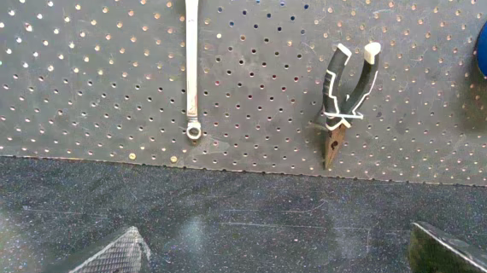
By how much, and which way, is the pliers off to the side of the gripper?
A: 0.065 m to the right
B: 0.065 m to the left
A: 0.065 m to the right
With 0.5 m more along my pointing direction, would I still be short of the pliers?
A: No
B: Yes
A: No
